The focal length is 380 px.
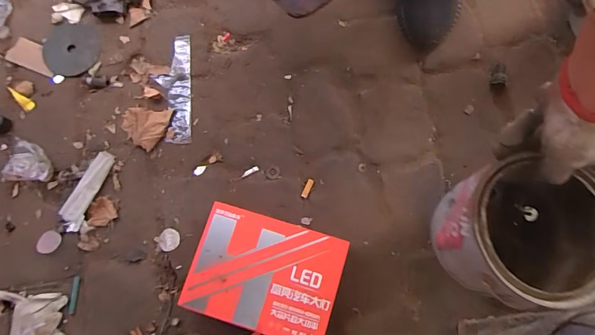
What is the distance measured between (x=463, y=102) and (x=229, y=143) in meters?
0.40

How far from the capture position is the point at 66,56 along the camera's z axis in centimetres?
69.1

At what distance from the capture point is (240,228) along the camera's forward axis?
0.56 m

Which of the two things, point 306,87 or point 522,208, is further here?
point 306,87

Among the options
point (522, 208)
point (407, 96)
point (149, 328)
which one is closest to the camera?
point (522, 208)

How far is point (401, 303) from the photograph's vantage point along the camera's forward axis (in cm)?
56.8

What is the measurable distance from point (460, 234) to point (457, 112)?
0.919ft

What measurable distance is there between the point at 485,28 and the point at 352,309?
1.747 ft

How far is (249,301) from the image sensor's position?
0.53 metres

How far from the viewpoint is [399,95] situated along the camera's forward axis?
0.64 meters

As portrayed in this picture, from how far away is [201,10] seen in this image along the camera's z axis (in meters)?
0.69

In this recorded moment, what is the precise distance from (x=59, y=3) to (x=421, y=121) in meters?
0.68

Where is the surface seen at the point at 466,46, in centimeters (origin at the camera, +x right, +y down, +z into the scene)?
(29.9, -21.4, 64.7)

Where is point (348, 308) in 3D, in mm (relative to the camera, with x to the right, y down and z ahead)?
(78, 213, 574)

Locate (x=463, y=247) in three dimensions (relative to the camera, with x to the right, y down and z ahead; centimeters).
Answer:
(18.4, 8.9, 41.0)

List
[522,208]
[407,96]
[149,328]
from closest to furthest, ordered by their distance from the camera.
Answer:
[522,208] < [149,328] < [407,96]

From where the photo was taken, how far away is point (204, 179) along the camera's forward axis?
0.63 m

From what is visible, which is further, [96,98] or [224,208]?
[96,98]

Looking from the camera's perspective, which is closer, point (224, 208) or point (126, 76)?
point (224, 208)

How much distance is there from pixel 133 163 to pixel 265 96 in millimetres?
240

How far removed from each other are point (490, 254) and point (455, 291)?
222 mm

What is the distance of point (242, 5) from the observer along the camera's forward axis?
69.2 centimetres

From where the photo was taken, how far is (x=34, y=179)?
24.38 inches
